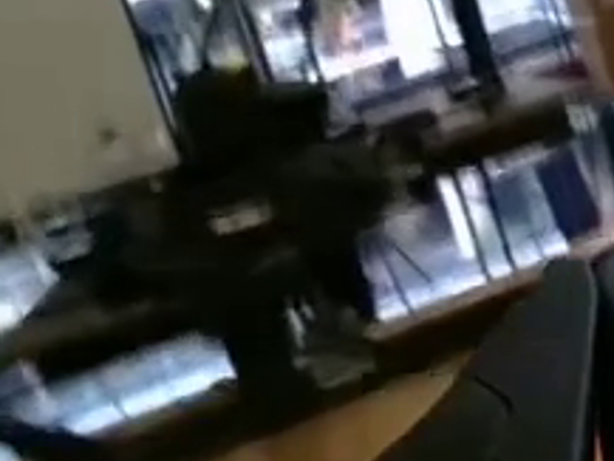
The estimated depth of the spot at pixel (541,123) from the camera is 108 cm.
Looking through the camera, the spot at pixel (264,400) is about 79 cm away.
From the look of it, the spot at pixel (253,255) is 63 cm from the camera.
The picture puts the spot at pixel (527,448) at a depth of 6 cm.
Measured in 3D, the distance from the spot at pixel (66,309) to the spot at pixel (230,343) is 43 cm.
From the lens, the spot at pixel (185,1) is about 323 cm away.
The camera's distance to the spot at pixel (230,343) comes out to 78 cm.
